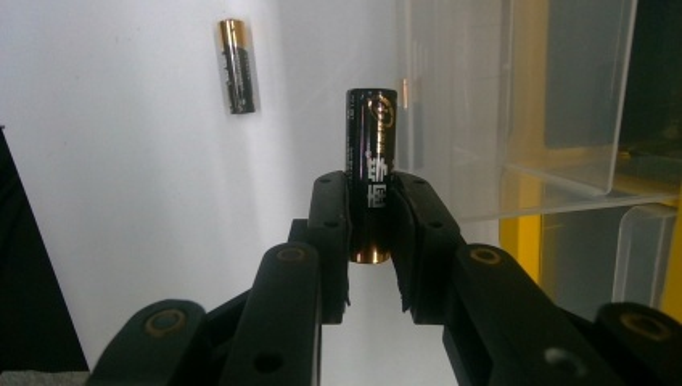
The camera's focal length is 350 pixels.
Horizontal centring check: should the black-and-gold battery at [234, 31] move left or right, with the camera held still? Answer: right
Imagine someone sliding the black-and-gold battery at [234, 31] over to the black AA battery at [370, 102]. Right or left, in the image? Answer: right
The black AA battery at [370, 102] is where the black-and-gold battery at [234, 31] needs to go. Does it have to move closer to the camera or farther from the camera? Answer: closer
To put the black-and-gold battery at [234, 31] at the black AA battery at [370, 102], which way in the frame must it move? Answer with up or down. Answer: down
